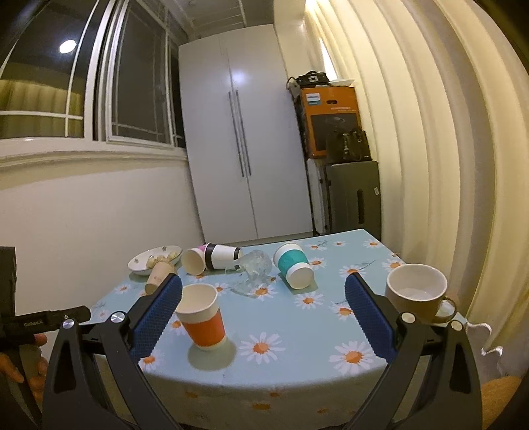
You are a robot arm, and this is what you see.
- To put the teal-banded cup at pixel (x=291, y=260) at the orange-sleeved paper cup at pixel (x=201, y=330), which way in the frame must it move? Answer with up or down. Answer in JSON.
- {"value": "down"}
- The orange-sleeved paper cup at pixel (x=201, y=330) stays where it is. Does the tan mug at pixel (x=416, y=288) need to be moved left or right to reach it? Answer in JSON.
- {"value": "left"}
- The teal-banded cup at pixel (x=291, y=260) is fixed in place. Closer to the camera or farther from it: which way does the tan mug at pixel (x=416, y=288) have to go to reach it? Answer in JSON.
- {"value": "farther"}
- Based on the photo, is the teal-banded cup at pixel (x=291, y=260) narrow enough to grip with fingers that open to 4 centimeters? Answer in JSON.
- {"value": false}
